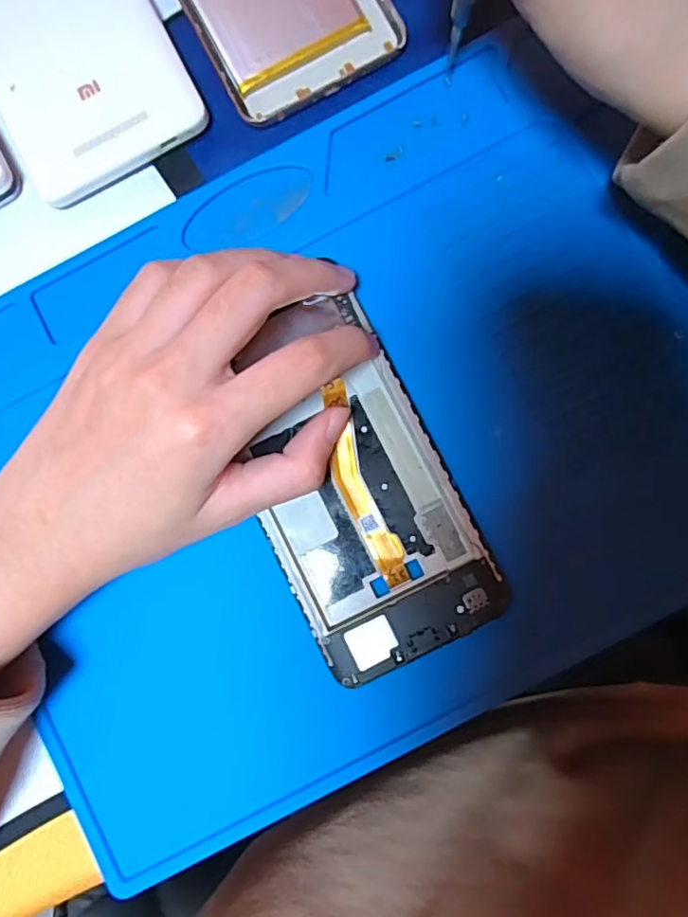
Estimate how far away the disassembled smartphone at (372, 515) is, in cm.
20.9
